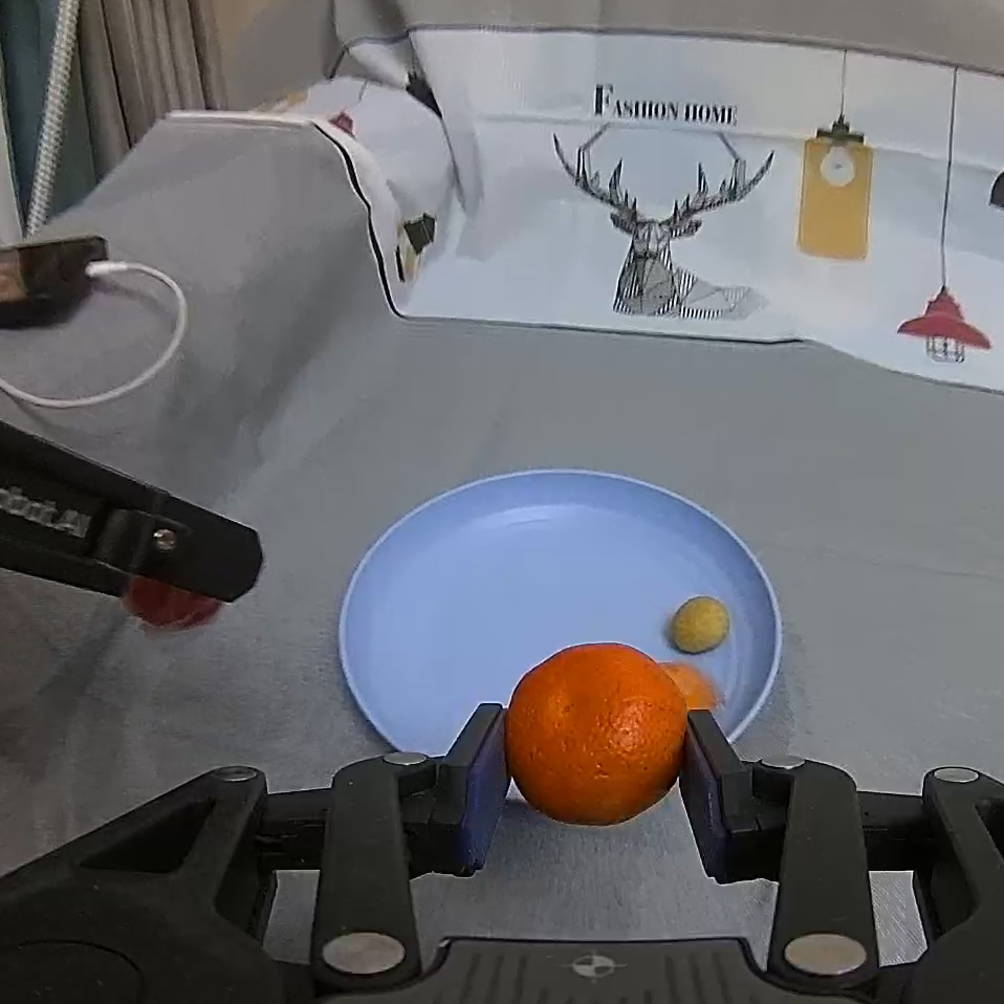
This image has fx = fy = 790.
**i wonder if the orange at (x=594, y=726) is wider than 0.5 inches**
yes

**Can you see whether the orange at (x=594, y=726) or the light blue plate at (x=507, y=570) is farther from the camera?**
the light blue plate

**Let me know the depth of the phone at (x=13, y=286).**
about 30.8 centimeters

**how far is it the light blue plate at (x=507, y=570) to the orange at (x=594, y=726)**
about 27.3 centimeters

